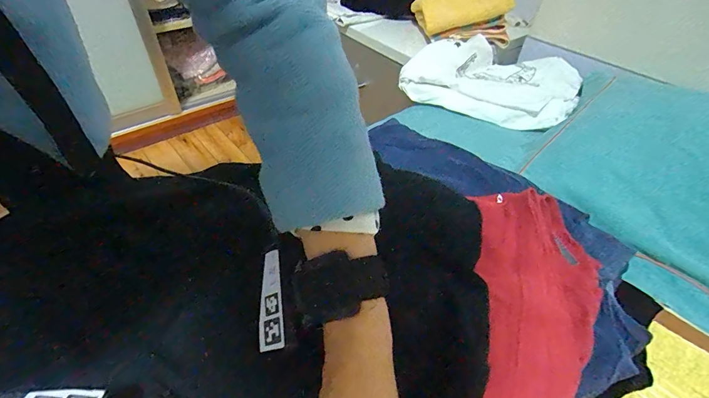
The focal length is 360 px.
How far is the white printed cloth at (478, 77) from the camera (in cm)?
71.6
